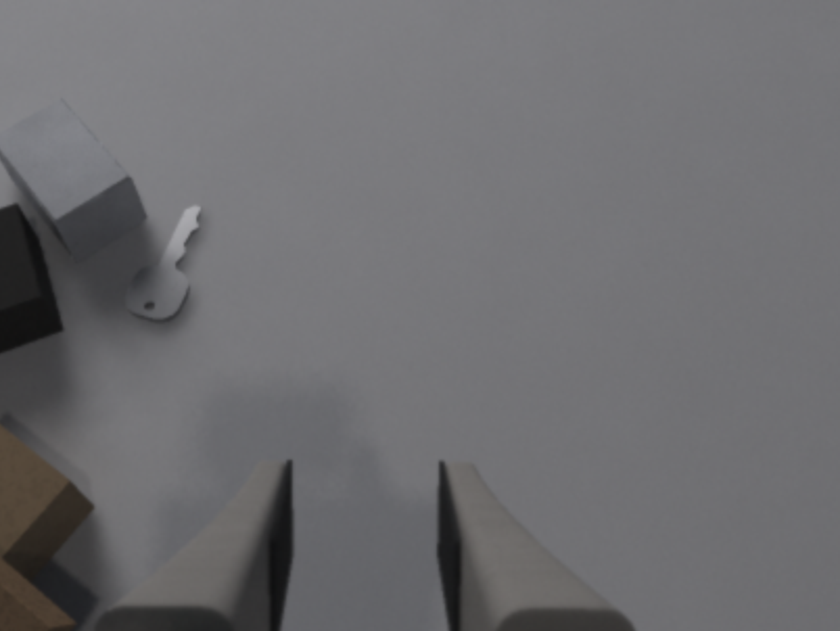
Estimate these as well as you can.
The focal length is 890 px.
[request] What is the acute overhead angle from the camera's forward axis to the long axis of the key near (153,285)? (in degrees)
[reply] 11°.
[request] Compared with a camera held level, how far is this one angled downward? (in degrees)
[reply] 62°.
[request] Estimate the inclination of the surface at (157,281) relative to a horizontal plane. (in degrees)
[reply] 0°.
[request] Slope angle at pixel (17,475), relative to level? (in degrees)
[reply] 0°.
